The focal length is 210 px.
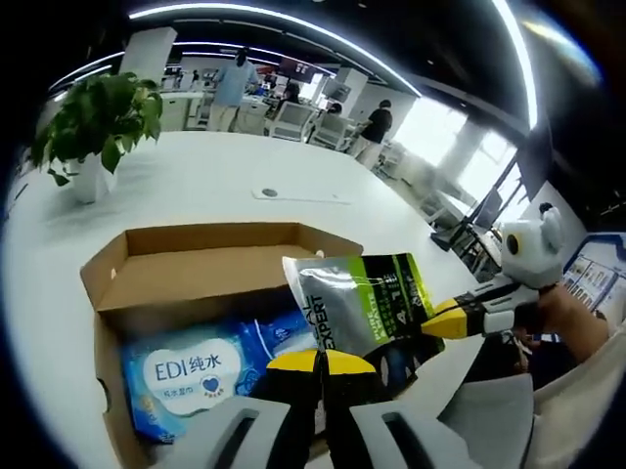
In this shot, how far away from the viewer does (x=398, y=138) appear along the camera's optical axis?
4260mm

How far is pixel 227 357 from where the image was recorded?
0.17 metres

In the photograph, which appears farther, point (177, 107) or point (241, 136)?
point (177, 107)

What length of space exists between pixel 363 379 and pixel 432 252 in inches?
26.49

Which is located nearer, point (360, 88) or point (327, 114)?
point (327, 114)

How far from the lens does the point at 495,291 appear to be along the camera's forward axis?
0.537ft

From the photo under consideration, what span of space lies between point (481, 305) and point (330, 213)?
1.427 feet

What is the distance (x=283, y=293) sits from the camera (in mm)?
211

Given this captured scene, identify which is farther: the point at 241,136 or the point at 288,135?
the point at 288,135

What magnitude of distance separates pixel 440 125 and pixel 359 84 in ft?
8.77

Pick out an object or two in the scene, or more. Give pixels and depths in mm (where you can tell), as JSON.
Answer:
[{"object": "open box", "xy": [196, 269], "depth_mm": 219}, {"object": "potted plant", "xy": [98, 127]}, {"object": "silver-and-green pouch", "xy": [364, 301], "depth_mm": 155}, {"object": "white table", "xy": [224, 166], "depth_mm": 516}, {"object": "blue wipes pack", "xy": [191, 375], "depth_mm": 141}]

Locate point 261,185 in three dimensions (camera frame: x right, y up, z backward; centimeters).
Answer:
(-16.2, 18.4, -50.9)

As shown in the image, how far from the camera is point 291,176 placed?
61.7 centimetres

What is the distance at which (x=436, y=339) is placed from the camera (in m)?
0.18

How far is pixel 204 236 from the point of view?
0.898ft

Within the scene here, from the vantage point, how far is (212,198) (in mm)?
395

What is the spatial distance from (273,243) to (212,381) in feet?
0.80

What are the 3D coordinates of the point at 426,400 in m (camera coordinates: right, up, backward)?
(0.171, -0.239, -0.244)
